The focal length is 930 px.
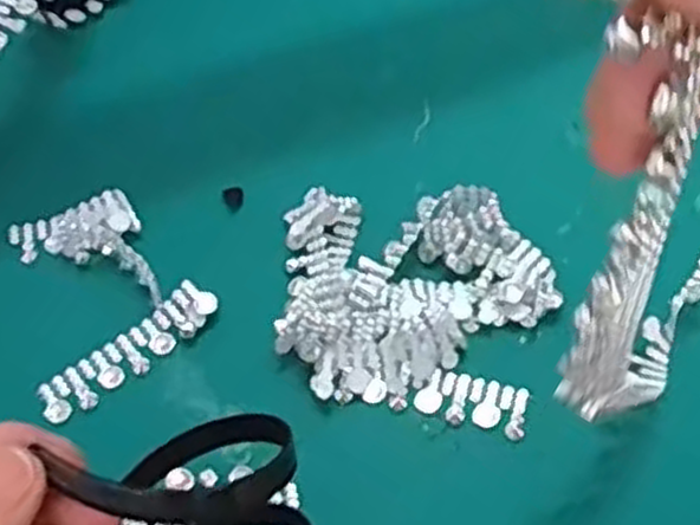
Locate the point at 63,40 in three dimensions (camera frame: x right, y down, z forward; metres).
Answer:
(-0.145, -0.112, 0.475)

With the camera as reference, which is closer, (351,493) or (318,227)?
(351,493)

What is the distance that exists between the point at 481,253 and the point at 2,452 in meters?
0.22

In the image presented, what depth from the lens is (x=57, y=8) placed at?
0.47 metres

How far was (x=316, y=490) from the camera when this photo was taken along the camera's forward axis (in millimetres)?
353

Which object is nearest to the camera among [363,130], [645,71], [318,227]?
[645,71]

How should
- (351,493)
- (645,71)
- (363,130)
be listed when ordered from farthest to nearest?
(363,130) → (351,493) → (645,71)

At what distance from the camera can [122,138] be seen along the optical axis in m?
0.44

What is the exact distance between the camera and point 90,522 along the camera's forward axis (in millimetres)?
229

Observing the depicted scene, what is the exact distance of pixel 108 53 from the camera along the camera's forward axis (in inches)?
18.39

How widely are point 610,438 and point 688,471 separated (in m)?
0.03

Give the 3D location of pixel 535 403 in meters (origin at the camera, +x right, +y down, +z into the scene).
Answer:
(0.073, 0.056, 0.365)

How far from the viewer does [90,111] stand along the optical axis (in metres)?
0.45

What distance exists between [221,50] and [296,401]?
192 millimetres

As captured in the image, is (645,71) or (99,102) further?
(99,102)

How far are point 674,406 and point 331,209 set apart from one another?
0.16m

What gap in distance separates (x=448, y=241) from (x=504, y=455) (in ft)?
0.30

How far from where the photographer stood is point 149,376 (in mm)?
380

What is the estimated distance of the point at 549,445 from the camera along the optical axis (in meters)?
0.36

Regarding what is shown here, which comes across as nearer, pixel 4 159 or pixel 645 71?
pixel 645 71

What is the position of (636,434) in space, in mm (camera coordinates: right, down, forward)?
(112, 67, 357)

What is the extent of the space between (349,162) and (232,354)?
0.11 meters

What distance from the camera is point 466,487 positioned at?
35.2 centimetres
